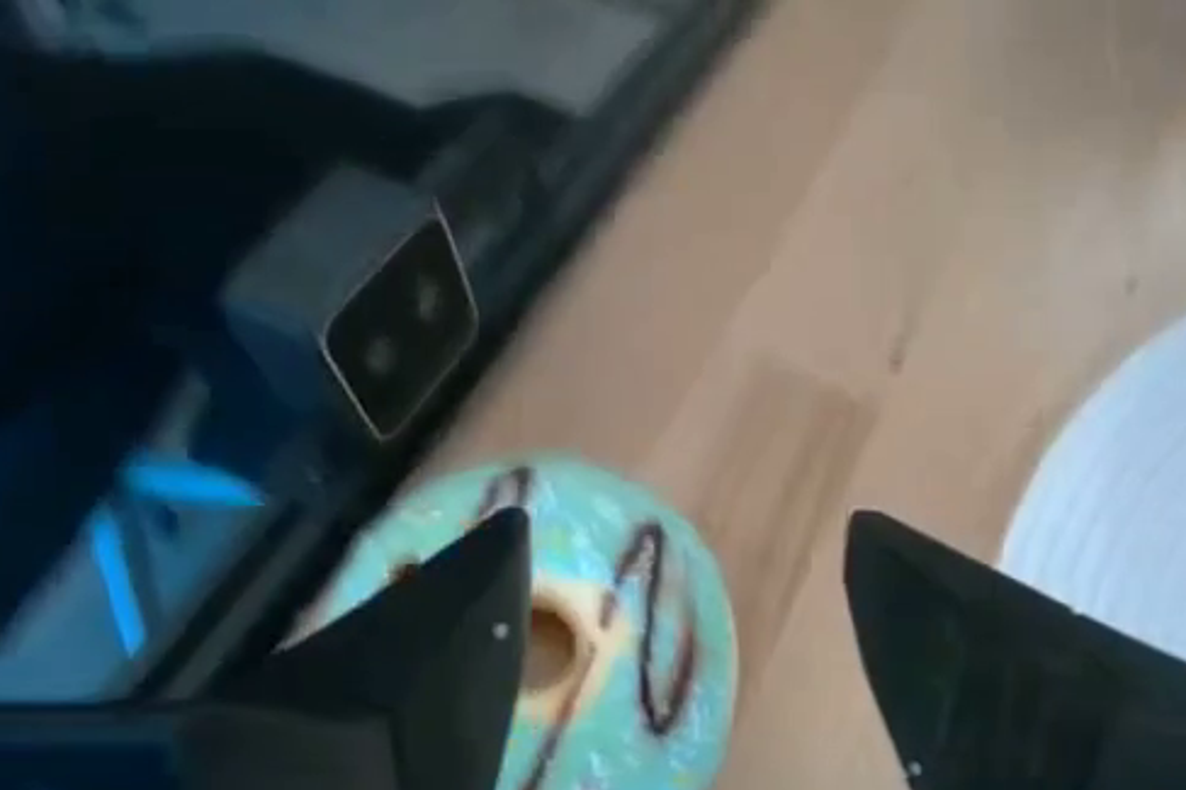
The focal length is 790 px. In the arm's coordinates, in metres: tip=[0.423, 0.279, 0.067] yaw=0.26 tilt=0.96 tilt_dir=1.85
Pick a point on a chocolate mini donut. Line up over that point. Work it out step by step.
Chocolate mini donut: at (623, 718)
Spot straight below the gripper: (676, 663)
Offset right in the image ≈ -0.010 m
Offset up in the image ≈ -0.010 m
Image right, in the arm's axes = (cos(yaw), sin(yaw)) = (cos(0.26), sin(0.26)) = (0.966, 0.257)
Image up, in the arm's axes = (-sin(yaw), cos(yaw)) = (-0.257, 0.966)
Move = offset right * image right + offset up * image up = -0.010 * (0.966, 0.257) + (-0.010) * (-0.257, 0.966) = (-0.007, -0.012) m
Target = tip + move = (0.423, 0.279) + (-0.007, -0.012) = (0.416, 0.267) m
Length of the move = sqrt((-0.007)^2 + (-0.012)^2) = 0.014 m
Already lined up (within 0.02 m)? 0.014 < 0.02, so yes
